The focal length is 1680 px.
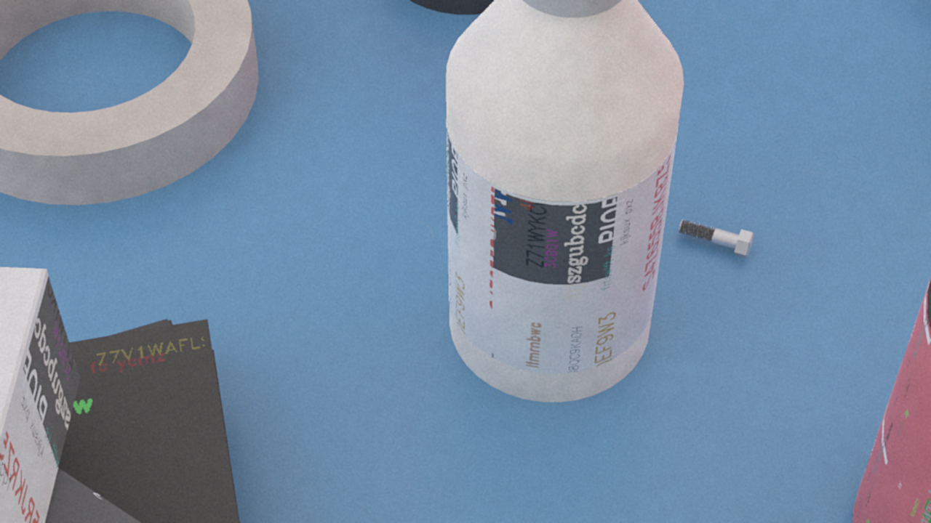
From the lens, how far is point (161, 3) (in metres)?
0.610

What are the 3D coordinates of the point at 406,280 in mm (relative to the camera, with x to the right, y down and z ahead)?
(-19, 6, 540)

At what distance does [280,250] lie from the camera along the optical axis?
548 mm

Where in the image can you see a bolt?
[719,237]

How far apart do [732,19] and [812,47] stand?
32mm

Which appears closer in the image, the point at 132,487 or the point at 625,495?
the point at 132,487

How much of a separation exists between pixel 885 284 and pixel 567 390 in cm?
11.3

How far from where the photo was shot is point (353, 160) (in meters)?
0.574

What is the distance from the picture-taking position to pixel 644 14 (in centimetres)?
43.5

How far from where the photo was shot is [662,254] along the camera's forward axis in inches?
21.54

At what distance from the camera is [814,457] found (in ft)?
1.633

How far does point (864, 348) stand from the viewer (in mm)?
523

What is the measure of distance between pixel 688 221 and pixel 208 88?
165mm

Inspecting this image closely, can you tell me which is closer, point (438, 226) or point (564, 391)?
point (564, 391)

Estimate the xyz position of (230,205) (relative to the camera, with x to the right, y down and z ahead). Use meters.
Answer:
(-0.078, -0.019, 0.561)

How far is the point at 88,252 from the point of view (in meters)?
0.548

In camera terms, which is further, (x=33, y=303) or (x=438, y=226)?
(x=438, y=226)

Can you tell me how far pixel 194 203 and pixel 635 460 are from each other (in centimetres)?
17.3
